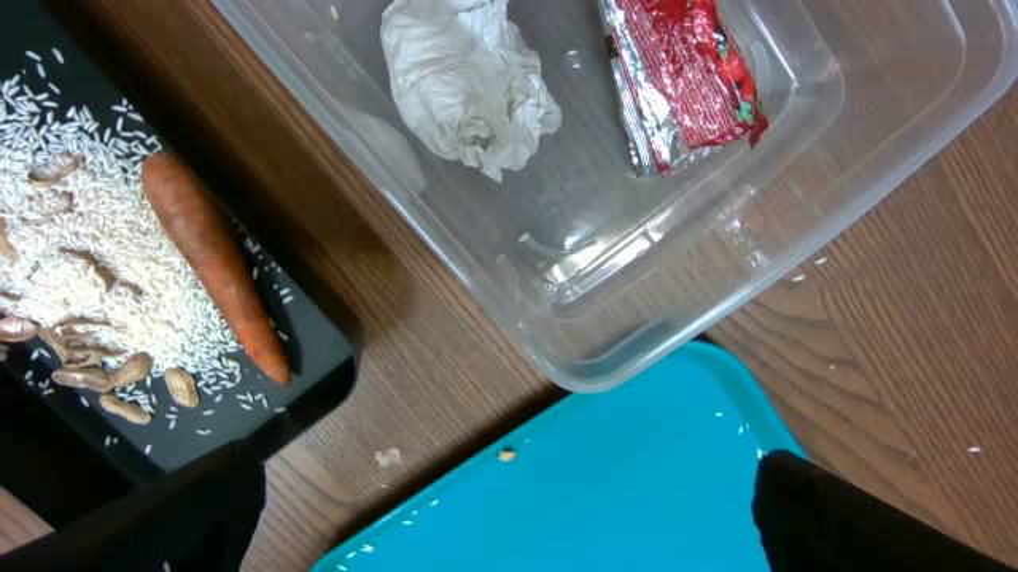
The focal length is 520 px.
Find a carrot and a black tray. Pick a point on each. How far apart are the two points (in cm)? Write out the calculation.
Carrot: at (178, 196), depth ≈ 23.2 cm
Black tray: at (80, 461), depth ≈ 28.4 cm
Difference across the image ≈ 16.4 cm
Depth difference = 28.4 - 23.2 = 5.2 cm
Straight-line distance = √(difference across the image² + depth difference²) = √(16.4² + 5.2²) = 17.2 cm
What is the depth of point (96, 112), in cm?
24.4
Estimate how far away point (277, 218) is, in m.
0.266
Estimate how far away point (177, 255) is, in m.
0.263
